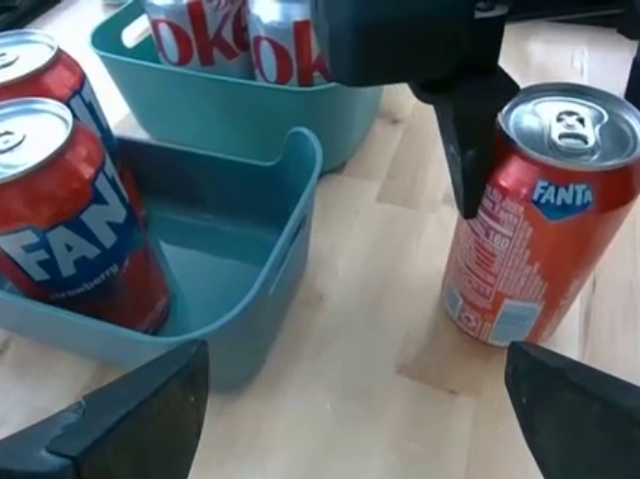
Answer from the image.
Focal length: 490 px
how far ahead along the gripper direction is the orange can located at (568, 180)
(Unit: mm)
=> 76 mm
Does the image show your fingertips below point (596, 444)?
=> no
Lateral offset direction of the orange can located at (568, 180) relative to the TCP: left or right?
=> right
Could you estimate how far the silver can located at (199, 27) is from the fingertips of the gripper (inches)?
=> 10.6 in
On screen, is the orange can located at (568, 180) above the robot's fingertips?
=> yes
